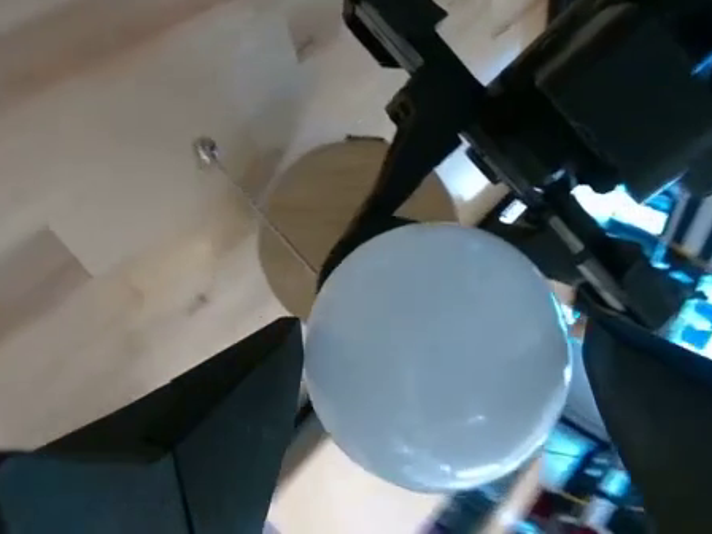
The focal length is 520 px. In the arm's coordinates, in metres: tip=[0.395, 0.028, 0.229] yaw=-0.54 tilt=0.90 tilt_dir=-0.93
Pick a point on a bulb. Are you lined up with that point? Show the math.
Bulb: pixel (436, 352)
Spot straight below the gripper: (449, 338)
Gap right in the image ≈ -0.007 m
Gap up in the image ≈ 0.003 m
Image right, in the arm's axes = (cos(yaw), sin(yaw)) = (cos(-0.54), sin(-0.54)) = (0.858, -0.514)
Image up, in the arm's axes = (-sin(yaw), cos(yaw)) = (0.514, 0.858)
Move = gap right * image right + gap up * image up = -0.007 * (0.858, -0.514) + 0.003 * (0.514, 0.858) = (-0.004, 0.006) m
Goal = tip + move = (0.395, 0.028) + (-0.004, 0.006) = (0.391, 0.034) m
Length of the move = sqrt((-0.004)^2 + 0.006^2) = 0.007 m
Lined up (within 0.02 m)? 0.007 < 0.02, so yes
